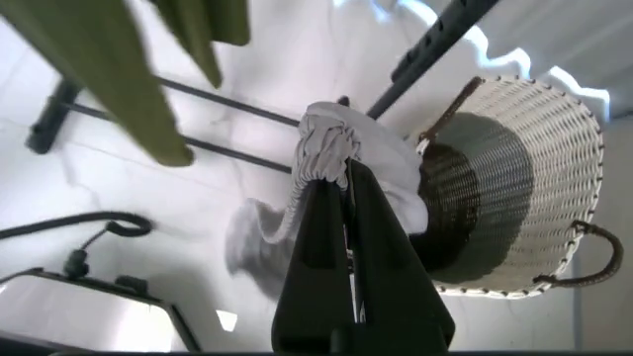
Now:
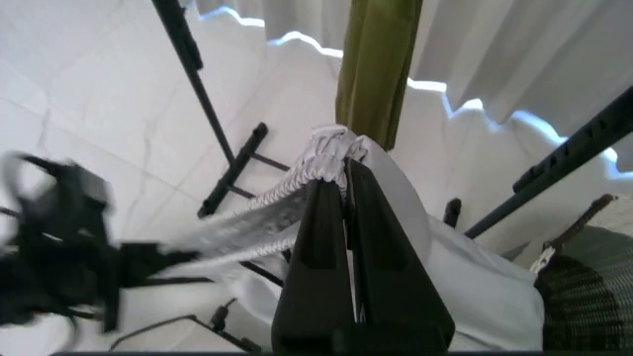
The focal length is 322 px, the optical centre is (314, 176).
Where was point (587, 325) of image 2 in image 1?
[454, 201]
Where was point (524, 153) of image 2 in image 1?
[409, 43]
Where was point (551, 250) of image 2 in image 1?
[425, 142]
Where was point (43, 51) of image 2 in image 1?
out of view
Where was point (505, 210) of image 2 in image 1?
[387, 101]
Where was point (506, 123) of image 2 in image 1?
[393, 9]
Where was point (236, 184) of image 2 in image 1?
[79, 101]
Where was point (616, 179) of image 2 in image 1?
[485, 66]
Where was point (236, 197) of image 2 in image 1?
[84, 118]
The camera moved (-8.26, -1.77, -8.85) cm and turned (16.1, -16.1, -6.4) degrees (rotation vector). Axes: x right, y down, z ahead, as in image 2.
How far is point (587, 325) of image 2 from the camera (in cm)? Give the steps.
Same point in image 1: (454, 201)
Lens distortion: too large to triangulate
Estimated depth: about 79.6 cm
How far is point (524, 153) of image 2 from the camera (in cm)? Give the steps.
Same point in image 1: (409, 43)
Lens distortion: small
Corrected for the turn = (409, 43) rotated by (-16.1, 16.1, 6.4) degrees = (519, 147)
Disparity in y = 147 - 153 = -6 px, too small to triangulate
Estimated depth: about 113.6 cm
